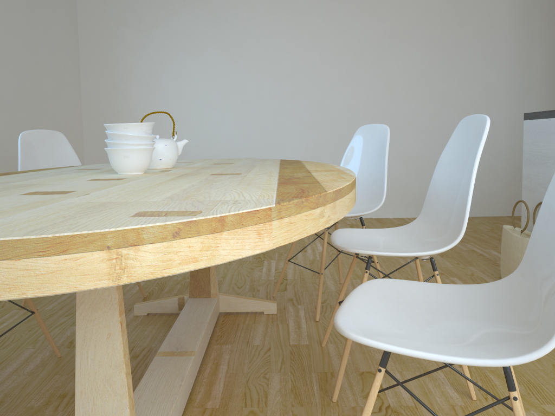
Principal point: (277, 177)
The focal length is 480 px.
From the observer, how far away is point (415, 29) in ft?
15.8

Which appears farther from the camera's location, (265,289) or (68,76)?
(68,76)

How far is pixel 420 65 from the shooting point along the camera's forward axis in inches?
191

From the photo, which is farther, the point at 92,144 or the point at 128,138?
the point at 92,144

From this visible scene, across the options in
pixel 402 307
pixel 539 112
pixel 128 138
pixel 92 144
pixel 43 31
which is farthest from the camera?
pixel 92 144

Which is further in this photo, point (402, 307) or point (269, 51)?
point (269, 51)

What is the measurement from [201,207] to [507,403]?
4.27ft

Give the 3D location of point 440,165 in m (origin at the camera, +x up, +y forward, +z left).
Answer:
(0.05, 1.80, -0.61)

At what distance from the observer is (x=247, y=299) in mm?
2271

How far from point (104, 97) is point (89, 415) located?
4.35 m

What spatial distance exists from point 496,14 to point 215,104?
9.68ft

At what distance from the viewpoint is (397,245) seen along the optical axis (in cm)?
170

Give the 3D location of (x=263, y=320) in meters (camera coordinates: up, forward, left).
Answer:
(-0.66, 2.19, 0.07)

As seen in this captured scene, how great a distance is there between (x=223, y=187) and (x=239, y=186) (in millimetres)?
36

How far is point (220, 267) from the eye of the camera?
312cm

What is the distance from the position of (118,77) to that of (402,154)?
3002 mm

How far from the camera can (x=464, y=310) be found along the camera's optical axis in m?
1.03

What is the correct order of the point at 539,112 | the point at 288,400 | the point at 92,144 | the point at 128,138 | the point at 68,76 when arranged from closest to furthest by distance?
the point at 128,138 → the point at 288,400 → the point at 539,112 → the point at 68,76 → the point at 92,144

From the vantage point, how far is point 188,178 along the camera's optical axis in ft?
4.19

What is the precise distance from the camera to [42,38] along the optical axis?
411 centimetres

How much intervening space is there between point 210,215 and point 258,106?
4325 millimetres

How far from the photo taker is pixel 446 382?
1.62 metres

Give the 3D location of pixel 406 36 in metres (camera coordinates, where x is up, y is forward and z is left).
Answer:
(1.42, 4.82, -1.29)
